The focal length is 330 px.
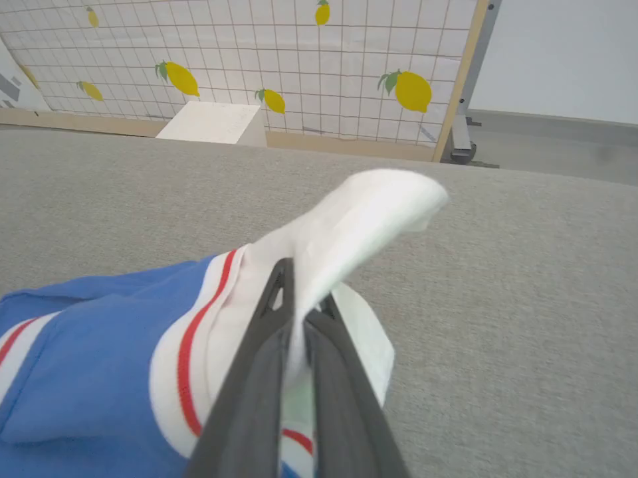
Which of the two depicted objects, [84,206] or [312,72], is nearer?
[84,206]

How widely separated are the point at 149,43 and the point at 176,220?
761 millimetres

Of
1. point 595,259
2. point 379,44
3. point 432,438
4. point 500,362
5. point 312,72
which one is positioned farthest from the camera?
point 312,72

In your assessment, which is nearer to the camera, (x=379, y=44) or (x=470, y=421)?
(x=470, y=421)

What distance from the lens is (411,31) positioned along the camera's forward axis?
671 millimetres

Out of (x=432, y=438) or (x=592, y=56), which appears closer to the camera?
(x=432, y=438)

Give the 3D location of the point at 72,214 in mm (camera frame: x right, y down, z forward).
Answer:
(-243, -25, 300)

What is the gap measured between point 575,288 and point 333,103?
70.0 cm

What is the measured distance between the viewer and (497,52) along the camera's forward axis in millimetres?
844

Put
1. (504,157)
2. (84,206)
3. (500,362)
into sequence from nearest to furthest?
(500,362) < (84,206) < (504,157)

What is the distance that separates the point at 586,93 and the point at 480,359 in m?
0.983

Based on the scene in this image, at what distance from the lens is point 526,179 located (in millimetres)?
344

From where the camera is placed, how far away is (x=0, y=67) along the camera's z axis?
0.941 metres

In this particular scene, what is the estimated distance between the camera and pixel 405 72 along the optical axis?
0.732 meters

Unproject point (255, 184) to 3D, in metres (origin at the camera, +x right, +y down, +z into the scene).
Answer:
(-0.064, -0.055, 0.329)

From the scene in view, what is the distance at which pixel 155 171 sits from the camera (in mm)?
348

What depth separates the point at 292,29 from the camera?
2.322 ft

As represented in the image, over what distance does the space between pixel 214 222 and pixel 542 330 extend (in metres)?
0.261

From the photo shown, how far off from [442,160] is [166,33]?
0.776 m

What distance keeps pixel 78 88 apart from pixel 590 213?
49.95 inches

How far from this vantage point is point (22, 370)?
0.513 feet

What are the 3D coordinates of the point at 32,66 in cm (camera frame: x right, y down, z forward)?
(-89.6, -54.4, 91.3)

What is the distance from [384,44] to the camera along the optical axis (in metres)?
0.698
